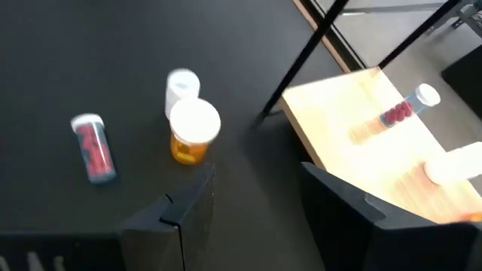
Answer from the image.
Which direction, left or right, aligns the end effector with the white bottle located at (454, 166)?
Looks like right.

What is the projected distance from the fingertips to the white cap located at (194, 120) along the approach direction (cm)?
11.4 cm forward.

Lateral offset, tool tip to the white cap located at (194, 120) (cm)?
Should be 5.2 cm left.

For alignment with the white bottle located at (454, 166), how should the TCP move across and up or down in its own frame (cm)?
You'd move 23.0 cm right and 7.3 cm down.

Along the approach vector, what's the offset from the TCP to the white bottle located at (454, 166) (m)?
0.147 m.

